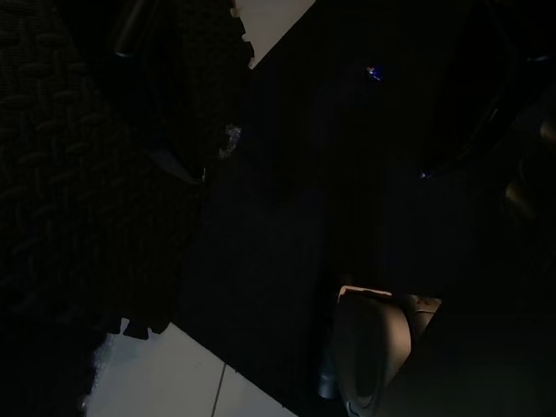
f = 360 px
The nearer to the camera, of point (x=254, y=402) and point (x=132, y=34), is point (x=132, y=34).
As far as I can tell, point (x=555, y=151) is 12.7 centimetres from the camera.
Going straight from point (x=541, y=210) to point (x=555, y=151) covers 2.3 centimetres.
Of point (x=16, y=283) and point (x=193, y=313), the more remote from the camera is point (x=193, y=313).
